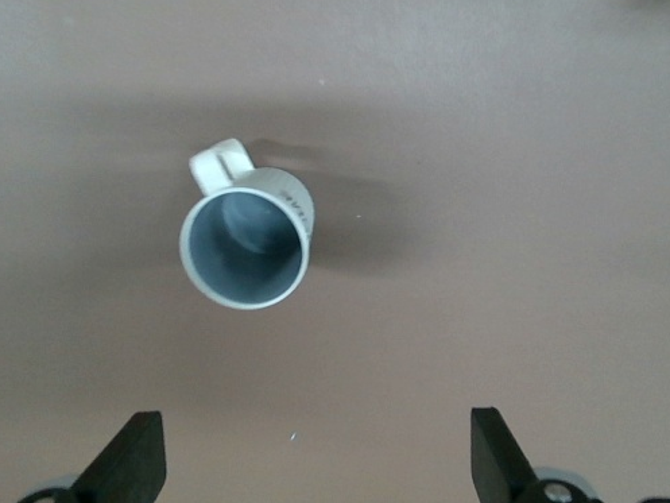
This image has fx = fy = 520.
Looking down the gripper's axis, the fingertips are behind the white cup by 0.27 m.
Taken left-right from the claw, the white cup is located 0.07 m left.
